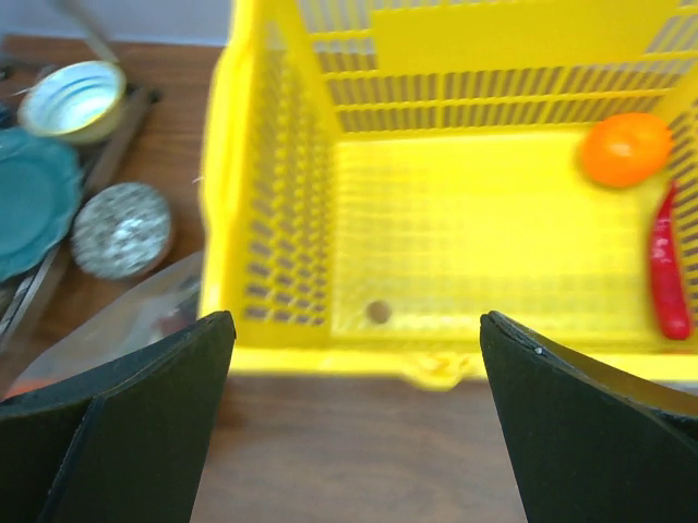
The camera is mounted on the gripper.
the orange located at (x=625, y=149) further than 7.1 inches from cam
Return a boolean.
true
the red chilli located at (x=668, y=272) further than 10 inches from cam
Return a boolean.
true
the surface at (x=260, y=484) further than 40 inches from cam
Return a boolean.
false
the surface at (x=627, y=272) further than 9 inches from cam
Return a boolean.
true
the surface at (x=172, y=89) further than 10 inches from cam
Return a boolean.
true
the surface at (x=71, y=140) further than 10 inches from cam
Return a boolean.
true
